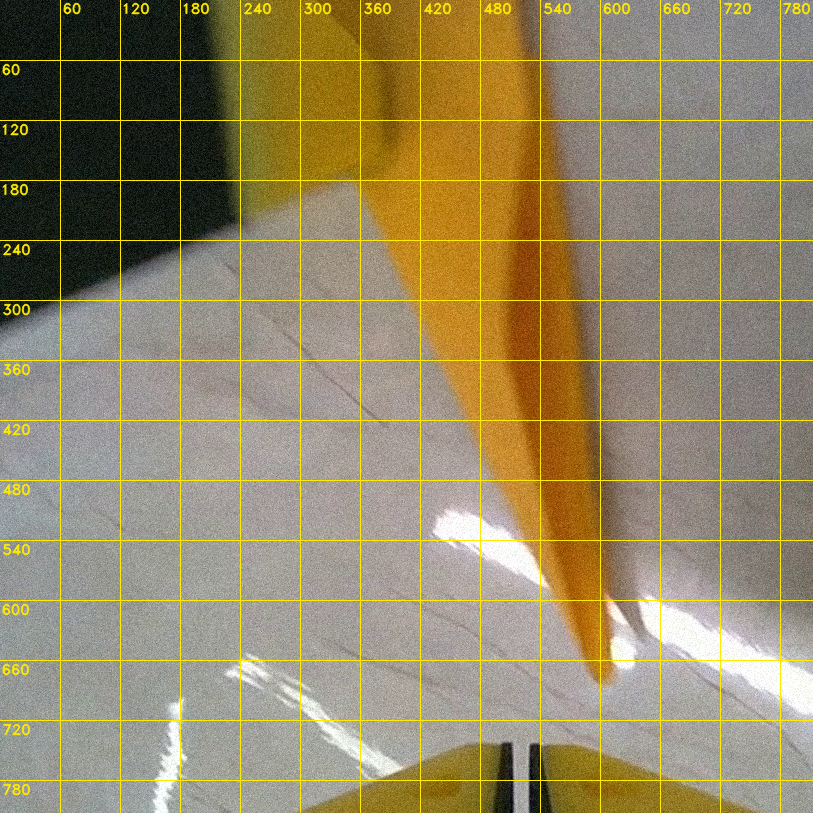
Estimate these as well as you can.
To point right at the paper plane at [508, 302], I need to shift 2 millimeters to the left and 43 millimeters up.
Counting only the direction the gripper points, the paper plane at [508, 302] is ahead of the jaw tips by 57 millimeters.
